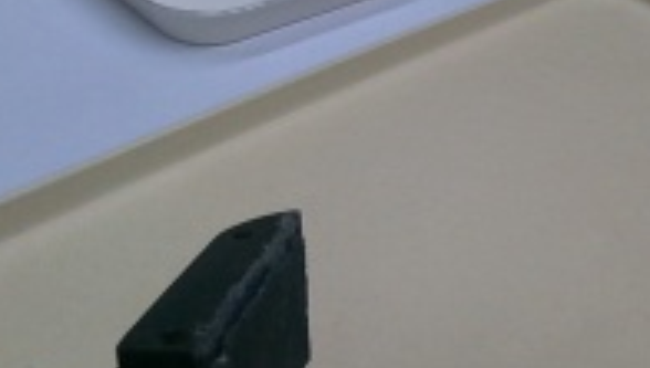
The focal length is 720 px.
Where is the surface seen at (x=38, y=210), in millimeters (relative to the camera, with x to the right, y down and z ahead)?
(-87, 9, 246)

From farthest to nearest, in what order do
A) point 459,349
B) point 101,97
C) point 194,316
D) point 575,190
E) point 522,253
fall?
1. point 101,97
2. point 575,190
3. point 522,253
4. point 459,349
5. point 194,316

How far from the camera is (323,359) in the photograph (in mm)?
210

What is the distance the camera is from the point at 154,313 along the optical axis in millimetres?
76

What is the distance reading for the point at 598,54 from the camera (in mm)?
342

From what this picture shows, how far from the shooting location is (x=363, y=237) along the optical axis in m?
0.246

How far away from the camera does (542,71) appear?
1.075 feet

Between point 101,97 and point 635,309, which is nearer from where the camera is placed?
point 635,309

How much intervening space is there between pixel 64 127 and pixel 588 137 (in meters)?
0.207

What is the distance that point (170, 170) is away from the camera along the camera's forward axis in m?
0.267

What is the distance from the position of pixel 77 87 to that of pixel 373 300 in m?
0.161

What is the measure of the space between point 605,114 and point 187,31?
188 millimetres

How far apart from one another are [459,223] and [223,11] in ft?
0.493

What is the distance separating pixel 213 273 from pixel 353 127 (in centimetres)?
21.1

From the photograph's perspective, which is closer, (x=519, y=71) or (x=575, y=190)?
(x=575, y=190)

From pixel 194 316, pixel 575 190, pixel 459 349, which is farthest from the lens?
pixel 575 190

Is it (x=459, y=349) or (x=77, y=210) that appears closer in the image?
(x=459, y=349)

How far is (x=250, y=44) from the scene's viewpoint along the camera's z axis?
34.5 cm

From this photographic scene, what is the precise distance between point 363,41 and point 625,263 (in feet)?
0.560

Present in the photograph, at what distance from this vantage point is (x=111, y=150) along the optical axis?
0.259 m

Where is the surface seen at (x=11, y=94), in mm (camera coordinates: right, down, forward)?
(-118, -34, 309)

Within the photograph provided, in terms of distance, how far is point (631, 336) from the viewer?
0.705 ft

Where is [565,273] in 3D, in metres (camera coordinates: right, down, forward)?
(0.082, 0.030, 0.235)
